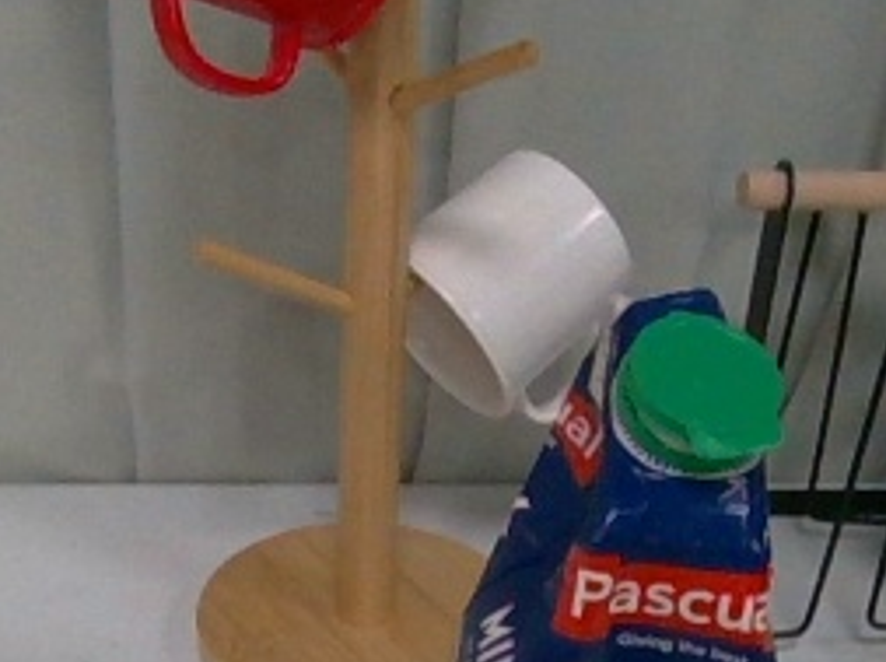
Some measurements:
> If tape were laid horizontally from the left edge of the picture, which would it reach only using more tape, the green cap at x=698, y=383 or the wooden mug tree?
the green cap
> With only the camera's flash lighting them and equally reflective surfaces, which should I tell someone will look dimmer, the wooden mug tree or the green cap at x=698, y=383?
the wooden mug tree
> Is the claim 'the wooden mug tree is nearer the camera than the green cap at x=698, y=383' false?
yes
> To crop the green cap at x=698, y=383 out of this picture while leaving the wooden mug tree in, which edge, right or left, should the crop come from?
right
